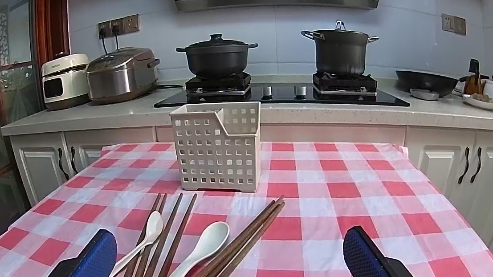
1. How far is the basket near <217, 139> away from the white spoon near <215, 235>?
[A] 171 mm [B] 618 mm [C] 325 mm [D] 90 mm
[A] 171 mm
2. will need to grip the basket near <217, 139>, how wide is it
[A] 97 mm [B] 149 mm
[B] 149 mm
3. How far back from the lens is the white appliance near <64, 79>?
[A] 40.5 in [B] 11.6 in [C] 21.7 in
[A] 40.5 in
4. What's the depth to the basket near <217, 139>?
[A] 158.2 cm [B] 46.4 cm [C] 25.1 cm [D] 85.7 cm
[B] 46.4 cm
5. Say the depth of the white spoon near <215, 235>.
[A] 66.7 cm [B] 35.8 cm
[B] 35.8 cm
